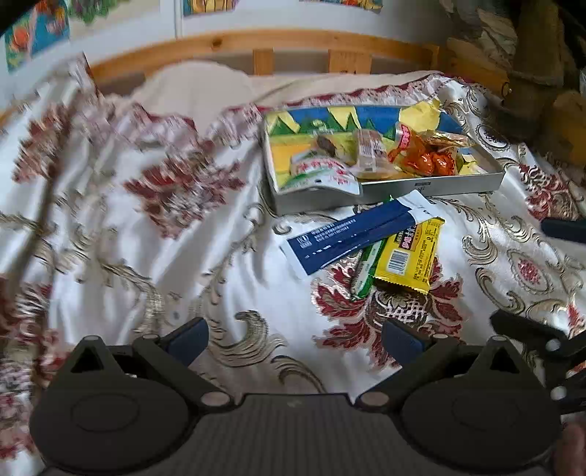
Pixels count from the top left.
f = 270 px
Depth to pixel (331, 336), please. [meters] 0.210 meters.
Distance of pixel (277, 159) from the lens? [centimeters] 38.3 centimeters.
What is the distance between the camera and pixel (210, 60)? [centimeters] 46.9 centimeters.
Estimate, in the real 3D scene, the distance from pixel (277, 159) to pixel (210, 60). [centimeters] 34.5 centimeters.
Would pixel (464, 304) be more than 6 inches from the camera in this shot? Yes.
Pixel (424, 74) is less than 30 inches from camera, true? Yes.
